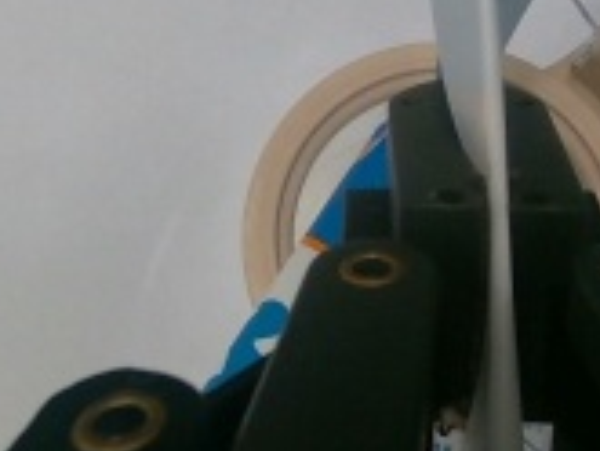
| pixel (103, 5) camera distance | 10.2 inches |
| distance from pixel (92, 1) to pixel (423, 125) | 7.2 inches |
| measured distance pixel (580, 434) to pixel (110, 110) | 8.1 inches |
| pixel (110, 110)/pixel (496, 245) farther from lens | Pixel (110, 110) |
| far object pixel (423, 125) vs pixel (92, 1) | Pixel (92, 1) |
